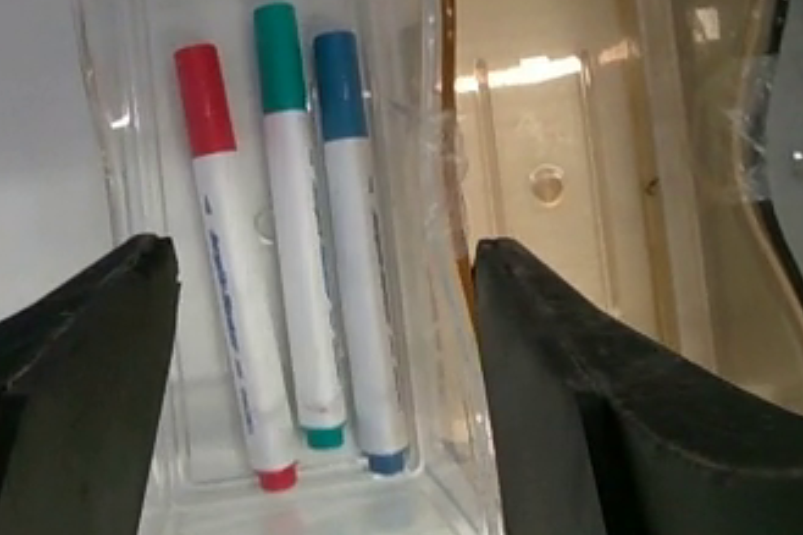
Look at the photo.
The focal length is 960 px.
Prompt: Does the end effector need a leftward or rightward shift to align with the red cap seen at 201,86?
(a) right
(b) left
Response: (b)

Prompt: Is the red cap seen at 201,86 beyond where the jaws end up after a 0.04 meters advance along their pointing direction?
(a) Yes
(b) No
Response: (a)

